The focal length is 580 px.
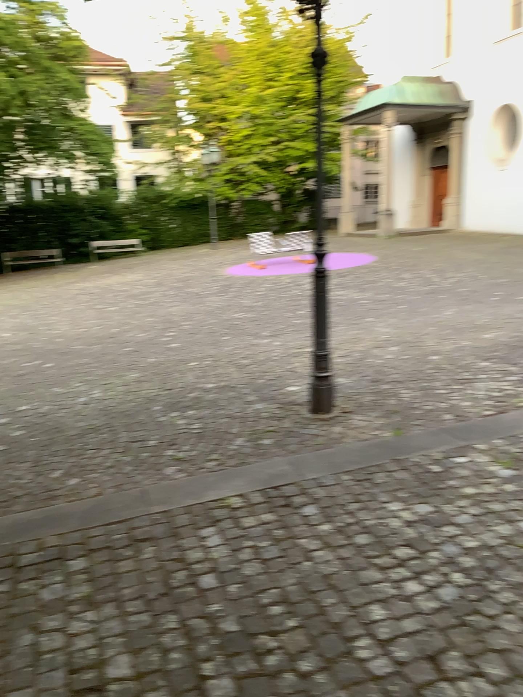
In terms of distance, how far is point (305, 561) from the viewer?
2.50 meters

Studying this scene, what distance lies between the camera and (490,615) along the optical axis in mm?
2096

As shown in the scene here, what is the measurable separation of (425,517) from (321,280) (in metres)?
2.10

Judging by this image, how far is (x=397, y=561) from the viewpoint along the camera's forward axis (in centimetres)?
245

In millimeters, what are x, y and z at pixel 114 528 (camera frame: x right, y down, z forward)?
(-734, 901, 2877)

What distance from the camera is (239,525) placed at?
9.25 feet

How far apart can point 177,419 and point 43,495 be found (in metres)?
1.32

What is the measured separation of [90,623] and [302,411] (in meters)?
2.66

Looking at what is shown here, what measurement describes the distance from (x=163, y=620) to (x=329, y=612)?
63 centimetres

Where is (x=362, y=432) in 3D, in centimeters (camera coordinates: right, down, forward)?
(69, 60, 402)

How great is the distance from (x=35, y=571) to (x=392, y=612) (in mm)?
1539

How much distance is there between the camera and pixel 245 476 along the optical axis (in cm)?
343

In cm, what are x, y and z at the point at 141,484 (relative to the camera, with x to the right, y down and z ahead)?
(-75, 86, 360)

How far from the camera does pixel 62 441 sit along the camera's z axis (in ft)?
14.5

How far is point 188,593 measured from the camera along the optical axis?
92.4 inches

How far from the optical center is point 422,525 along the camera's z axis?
2701 millimetres

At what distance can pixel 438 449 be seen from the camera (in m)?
3.54

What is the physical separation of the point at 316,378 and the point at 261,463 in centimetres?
109
